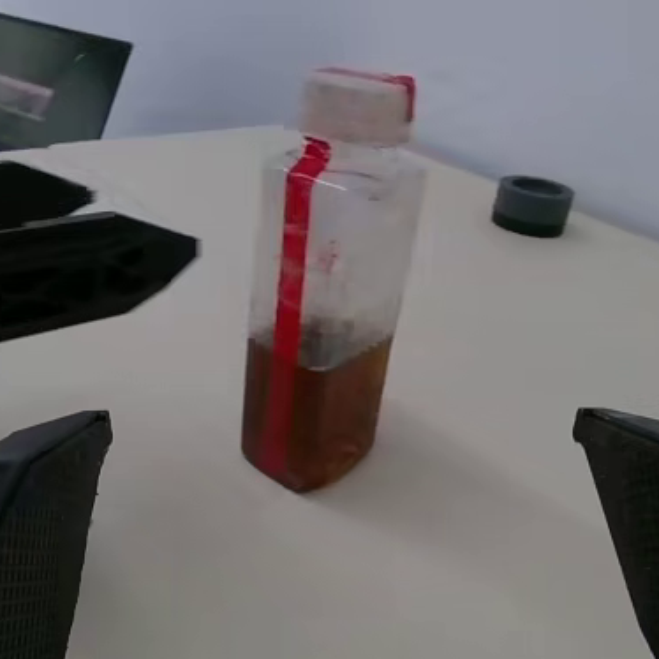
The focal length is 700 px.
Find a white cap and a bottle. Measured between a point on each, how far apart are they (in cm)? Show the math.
White cap: at (351, 106), depth ≈ 21.4 cm
Bottle: at (344, 194), depth ≈ 21.9 cm
Offset across the image ≈ 2.6 cm
Depth offset = 21.9 − 21.4 = 0.5 cm
Distance = √(offset across the image² + depth offset²) = √(2.6² + 0.5²) = 2.6 cm
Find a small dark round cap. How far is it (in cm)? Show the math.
Pixel: (533, 207)
Edge pixels: (498, 198), (568, 214)
Span in the image = √((568 − 498)² + (214 − 198)²) = 72 px
Real span ≈ 5.8 cm
Distance from the camera = focal length × real span / span in the image = 700 × 5.8 / 72 = 56.4 cm
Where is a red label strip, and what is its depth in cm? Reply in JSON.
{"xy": [309, 168], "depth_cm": 22.2}
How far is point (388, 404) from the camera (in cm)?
34.0
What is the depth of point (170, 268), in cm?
23.1
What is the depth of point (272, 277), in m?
0.243
